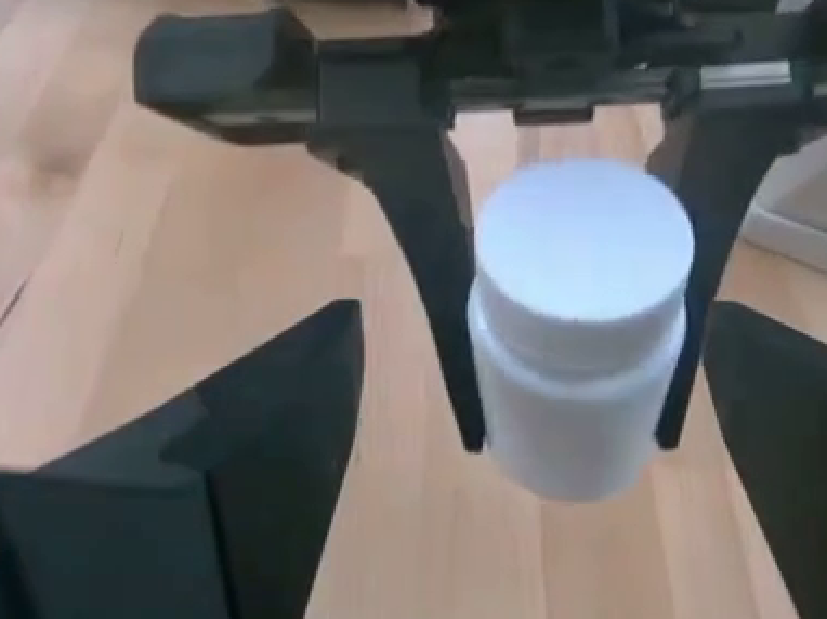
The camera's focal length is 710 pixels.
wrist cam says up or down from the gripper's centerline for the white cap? Up.
